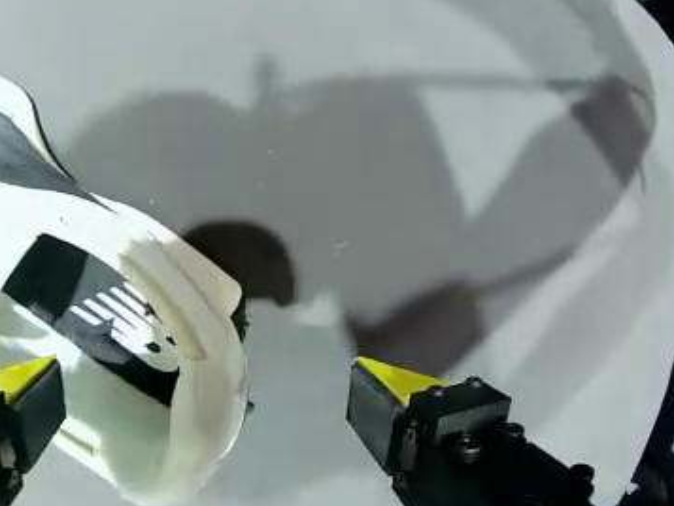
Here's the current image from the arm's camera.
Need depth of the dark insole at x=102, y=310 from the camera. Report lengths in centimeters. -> 17.3 cm
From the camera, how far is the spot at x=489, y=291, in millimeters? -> 264 mm
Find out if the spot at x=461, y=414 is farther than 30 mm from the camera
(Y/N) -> Y
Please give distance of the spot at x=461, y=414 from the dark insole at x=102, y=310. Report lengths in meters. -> 0.171 m
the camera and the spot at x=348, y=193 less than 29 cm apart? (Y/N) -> Y
